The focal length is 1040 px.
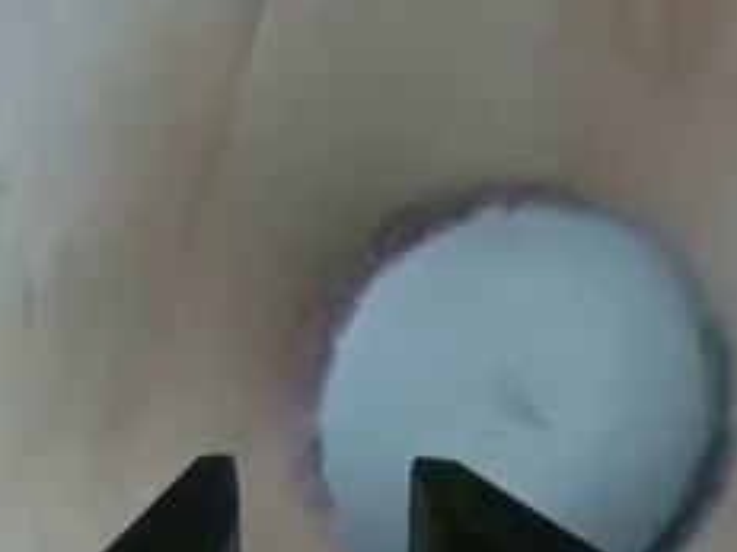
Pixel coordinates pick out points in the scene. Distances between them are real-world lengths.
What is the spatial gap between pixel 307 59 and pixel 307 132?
11 mm

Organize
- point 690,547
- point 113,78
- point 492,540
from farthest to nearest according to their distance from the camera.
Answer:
point 690,547 → point 113,78 → point 492,540

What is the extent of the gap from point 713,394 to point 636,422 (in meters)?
0.01

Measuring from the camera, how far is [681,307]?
17.9 cm

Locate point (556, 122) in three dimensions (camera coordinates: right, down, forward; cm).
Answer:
(2.9, -2.4, 17.3)

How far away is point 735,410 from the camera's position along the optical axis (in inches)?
7.18

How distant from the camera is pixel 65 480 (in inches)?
6.38

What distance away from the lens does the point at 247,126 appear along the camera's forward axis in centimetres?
16.4

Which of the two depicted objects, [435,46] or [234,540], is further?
[435,46]

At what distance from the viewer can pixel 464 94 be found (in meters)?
0.17

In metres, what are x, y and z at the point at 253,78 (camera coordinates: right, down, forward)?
(-0.018, -0.031, 0.163)

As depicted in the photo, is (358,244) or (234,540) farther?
(358,244)

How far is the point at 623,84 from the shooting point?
6.87 inches

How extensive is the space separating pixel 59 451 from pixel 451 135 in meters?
0.08

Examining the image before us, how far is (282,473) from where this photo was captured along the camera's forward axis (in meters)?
0.17

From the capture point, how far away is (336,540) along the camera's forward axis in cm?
17.1

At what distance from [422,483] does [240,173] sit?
0.08 meters

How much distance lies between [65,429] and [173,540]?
0.09 meters

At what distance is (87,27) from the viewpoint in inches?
6.21

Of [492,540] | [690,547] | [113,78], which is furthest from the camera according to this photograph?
[690,547]

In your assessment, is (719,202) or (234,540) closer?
(234,540)

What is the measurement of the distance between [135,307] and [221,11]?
1.88 inches

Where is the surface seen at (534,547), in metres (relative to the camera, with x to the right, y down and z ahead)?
(0.013, 0.022, 0.085)
